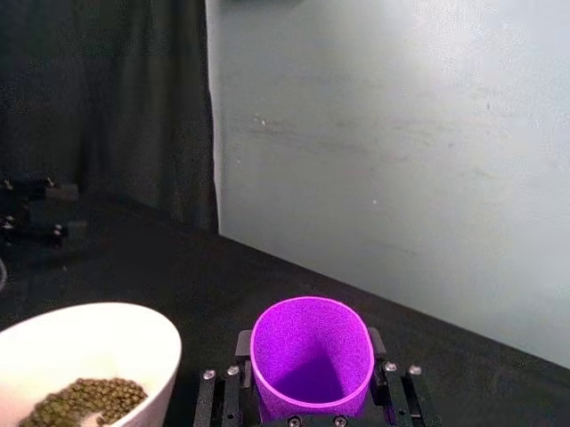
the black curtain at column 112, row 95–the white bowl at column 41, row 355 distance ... 73 centimeters
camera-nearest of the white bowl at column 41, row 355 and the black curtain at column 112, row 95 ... the white bowl
